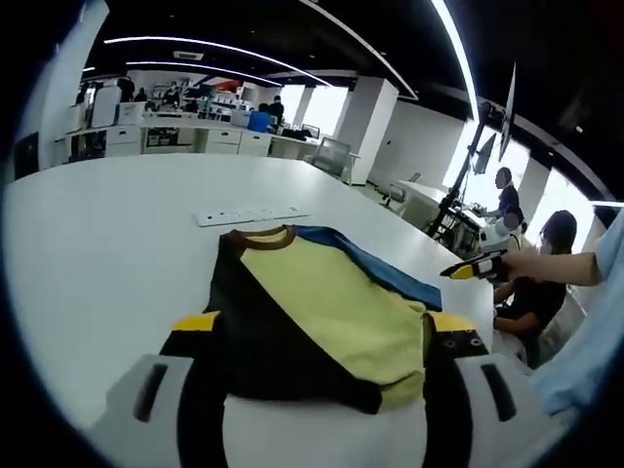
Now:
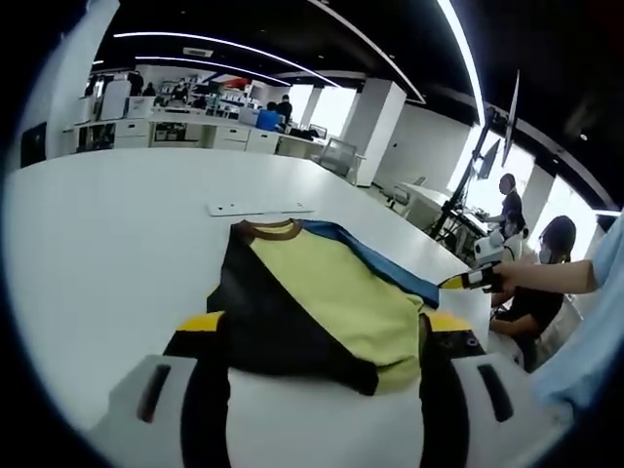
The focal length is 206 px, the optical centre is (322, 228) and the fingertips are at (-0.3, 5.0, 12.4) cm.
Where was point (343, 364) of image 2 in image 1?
[343, 387]
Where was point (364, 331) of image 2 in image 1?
[364, 348]
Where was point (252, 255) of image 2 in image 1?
[242, 269]
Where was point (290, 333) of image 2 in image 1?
[285, 356]
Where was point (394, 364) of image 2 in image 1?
[397, 381]
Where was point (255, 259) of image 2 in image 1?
[246, 273]
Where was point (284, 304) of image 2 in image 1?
[278, 323]
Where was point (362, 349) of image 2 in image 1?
[363, 369]
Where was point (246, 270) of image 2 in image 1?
[236, 285]
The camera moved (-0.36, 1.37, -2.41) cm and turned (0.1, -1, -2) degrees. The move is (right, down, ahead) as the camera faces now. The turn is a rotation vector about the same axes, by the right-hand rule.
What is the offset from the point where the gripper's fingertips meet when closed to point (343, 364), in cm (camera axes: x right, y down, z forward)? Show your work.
Match in image 1: (343, 387)
Lens distortion: too large to triangulate
Depth by eye ~ 18.0 cm
Right of the camera ~ 2.2 cm
Down from the camera ~ 14.2 cm
From the fingertips = (right, down, depth) - fingertips = (2.2, 14.2, 18.0) - (-0.3, 5.0, 12.4) = (2.5, 9.2, 5.6) cm
Is that point where the fingertips would close? no
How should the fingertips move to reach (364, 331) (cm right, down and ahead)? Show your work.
Match in image 1: (364, 348)
Lens distortion: too large to triangulate
Depth by eye ~ 23.2 cm
Right of the camera ~ 5.3 cm
Down from the camera ~ 12.9 cm
From the fingertips = (right, down, depth) - fingertips = (5.3, 12.9, 23.2) - (-0.3, 5.0, 12.4) = (5.6, 7.9, 10.8) cm
Is that point where the fingertips would close? no
